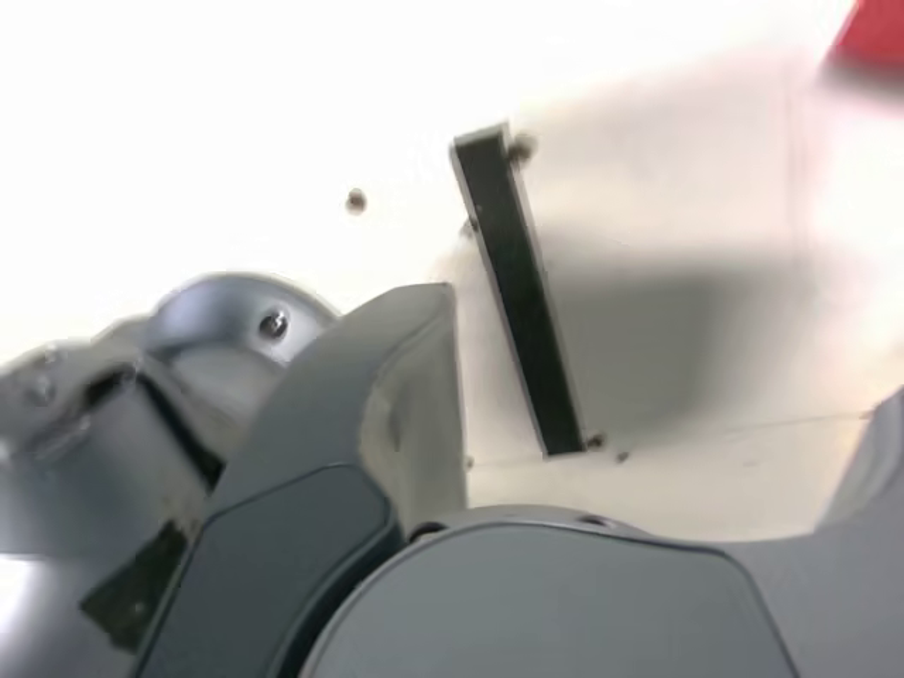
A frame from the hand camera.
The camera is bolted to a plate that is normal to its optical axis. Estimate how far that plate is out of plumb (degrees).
59 degrees
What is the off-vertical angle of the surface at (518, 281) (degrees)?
90 degrees
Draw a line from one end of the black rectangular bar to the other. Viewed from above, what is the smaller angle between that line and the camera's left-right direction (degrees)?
72 degrees
